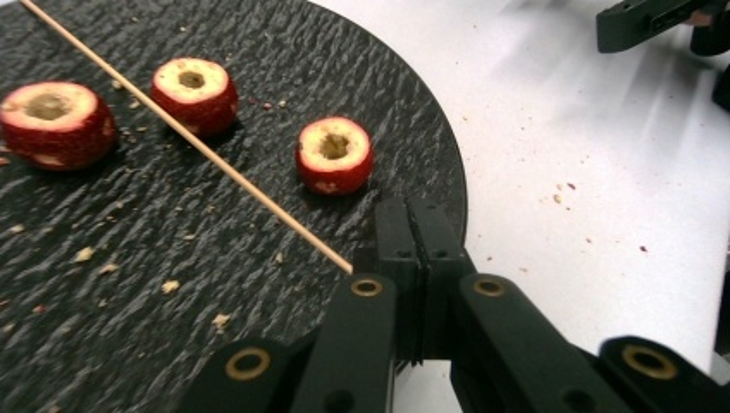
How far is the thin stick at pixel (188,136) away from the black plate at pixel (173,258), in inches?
1.9 in

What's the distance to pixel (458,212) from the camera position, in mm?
138 mm

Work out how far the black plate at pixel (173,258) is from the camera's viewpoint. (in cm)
12.5 cm

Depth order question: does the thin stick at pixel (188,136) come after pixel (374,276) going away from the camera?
yes

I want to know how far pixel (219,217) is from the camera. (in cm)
13.5 cm

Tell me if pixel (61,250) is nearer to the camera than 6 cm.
no

